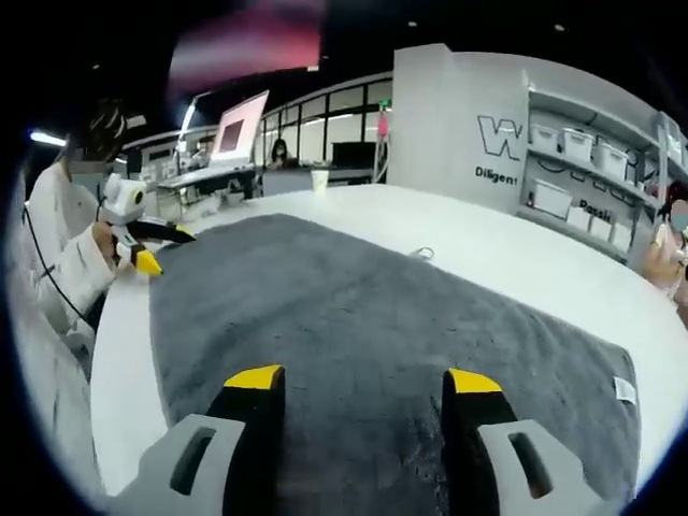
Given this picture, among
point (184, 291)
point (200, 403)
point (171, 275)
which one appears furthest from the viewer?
point (171, 275)

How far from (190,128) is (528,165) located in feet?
21.661

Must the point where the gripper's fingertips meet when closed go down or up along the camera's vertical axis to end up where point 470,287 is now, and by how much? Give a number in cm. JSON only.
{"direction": "up", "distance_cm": 3.1}

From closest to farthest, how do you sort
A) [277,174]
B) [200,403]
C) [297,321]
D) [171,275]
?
[200,403]
[297,321]
[171,275]
[277,174]

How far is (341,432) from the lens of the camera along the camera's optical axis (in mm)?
106

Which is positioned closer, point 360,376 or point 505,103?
point 360,376

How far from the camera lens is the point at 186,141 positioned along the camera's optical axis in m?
3.835

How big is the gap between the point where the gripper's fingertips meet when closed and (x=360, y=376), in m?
0.027

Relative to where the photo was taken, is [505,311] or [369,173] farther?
[369,173]

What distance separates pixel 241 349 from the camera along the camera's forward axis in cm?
15.6

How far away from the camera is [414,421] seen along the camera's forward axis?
4.41 inches

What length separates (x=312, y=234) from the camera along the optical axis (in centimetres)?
38.9

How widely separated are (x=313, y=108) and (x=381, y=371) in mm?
5343

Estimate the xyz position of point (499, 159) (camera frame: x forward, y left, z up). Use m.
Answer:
(1.933, -1.575, 1.190)

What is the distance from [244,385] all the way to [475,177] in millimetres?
2771

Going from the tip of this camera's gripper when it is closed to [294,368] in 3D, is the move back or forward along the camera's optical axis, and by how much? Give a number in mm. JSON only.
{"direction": "forward", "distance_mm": 20}

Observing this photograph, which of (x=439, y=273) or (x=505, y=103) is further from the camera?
(x=505, y=103)

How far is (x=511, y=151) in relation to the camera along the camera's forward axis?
5.892 ft

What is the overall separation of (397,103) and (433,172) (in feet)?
3.493

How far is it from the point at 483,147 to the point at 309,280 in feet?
8.749

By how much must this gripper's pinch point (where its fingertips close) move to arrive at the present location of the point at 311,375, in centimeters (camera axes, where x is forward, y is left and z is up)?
(1.5, 4.2, -1.9)

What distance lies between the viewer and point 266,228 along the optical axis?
0.415m

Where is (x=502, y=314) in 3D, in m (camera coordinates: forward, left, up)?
(0.205, -0.158, -0.050)

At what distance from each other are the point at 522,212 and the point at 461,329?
209.9 cm

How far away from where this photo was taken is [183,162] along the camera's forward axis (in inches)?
125.52

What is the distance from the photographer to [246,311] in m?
0.199

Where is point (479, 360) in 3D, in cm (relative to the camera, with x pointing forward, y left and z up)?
(15.3, -10.0, -7.5)
